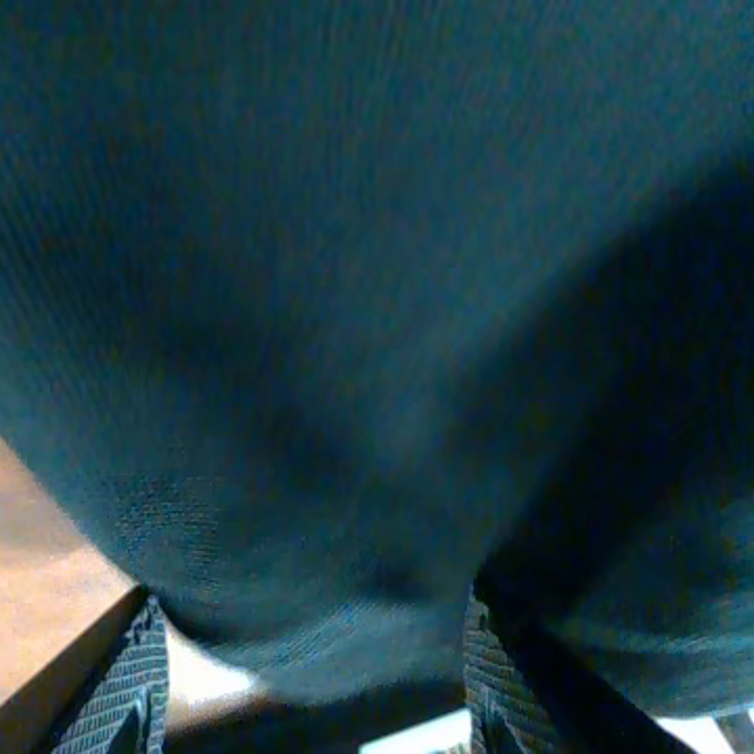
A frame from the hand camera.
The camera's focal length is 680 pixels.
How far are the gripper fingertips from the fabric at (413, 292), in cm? 4.9 centimeters
